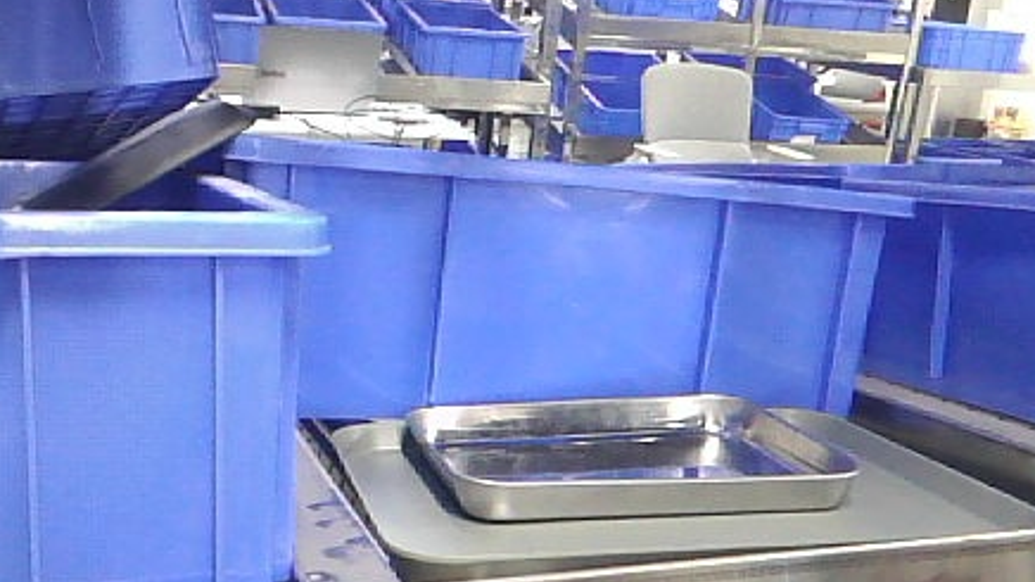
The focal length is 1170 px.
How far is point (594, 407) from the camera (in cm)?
78.3
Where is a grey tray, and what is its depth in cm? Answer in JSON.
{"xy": [905, 495], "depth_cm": 68.8}
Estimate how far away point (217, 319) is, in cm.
44.3
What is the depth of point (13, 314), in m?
0.413
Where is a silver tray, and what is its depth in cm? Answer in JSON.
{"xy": [689, 454], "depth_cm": 74.5}
